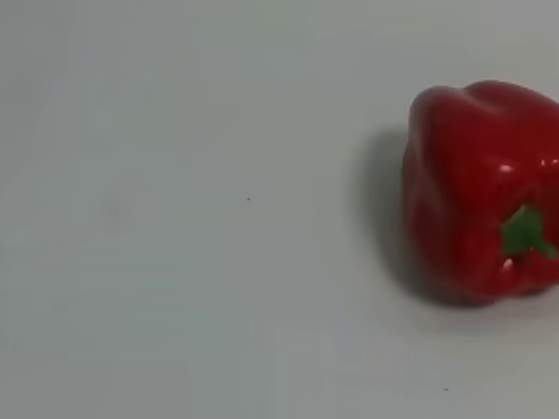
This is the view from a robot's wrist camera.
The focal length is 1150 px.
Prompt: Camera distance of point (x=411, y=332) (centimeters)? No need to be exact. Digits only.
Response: 45

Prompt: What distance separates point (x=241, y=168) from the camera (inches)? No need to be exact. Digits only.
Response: 20

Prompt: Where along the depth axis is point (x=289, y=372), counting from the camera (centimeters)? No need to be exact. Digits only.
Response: 44

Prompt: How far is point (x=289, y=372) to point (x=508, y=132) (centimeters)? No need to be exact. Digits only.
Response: 12

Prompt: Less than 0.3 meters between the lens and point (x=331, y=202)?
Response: no

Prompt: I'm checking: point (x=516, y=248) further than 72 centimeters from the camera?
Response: no

